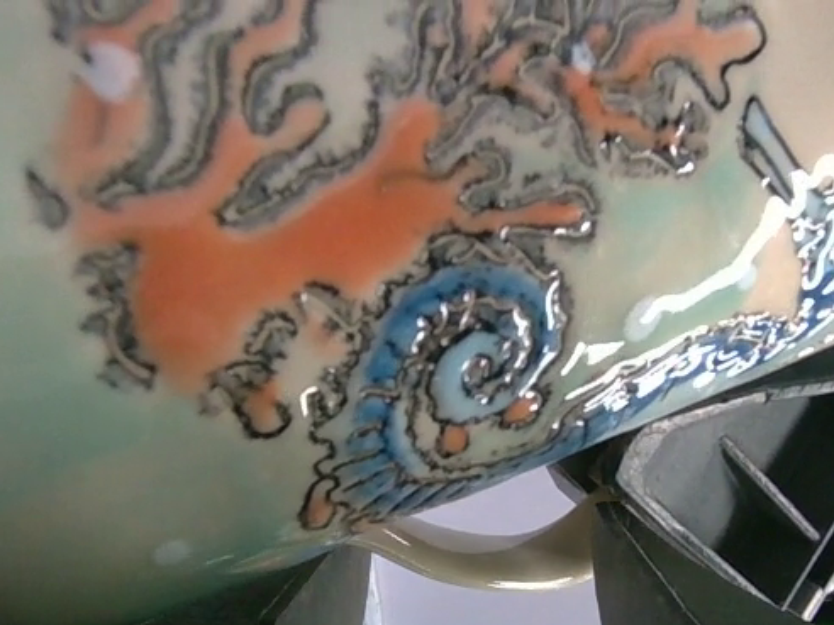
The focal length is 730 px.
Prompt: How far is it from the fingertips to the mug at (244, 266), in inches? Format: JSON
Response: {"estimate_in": 3.7}

